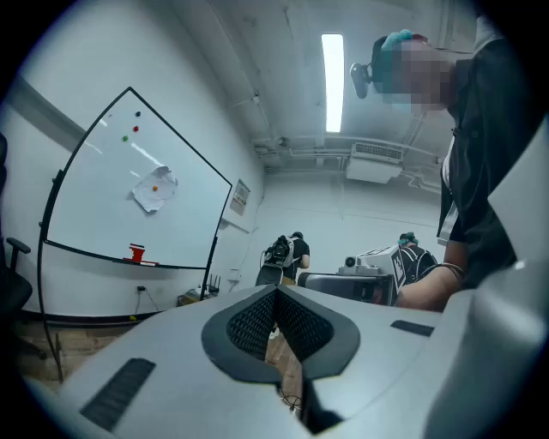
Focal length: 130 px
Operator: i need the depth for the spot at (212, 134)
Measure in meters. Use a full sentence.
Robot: The spot at (212, 134) lies at roughly 1.466 m from the camera.
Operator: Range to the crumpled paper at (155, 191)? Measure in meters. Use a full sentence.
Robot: The camera is separated from the crumpled paper at (155, 191) by 0.644 m.
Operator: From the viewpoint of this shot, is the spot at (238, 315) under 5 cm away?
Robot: no
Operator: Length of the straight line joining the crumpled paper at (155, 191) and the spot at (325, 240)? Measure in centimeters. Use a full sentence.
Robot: Measured in 3D, the distance from the crumpled paper at (155, 191) to the spot at (325, 240) is 249.8 cm.
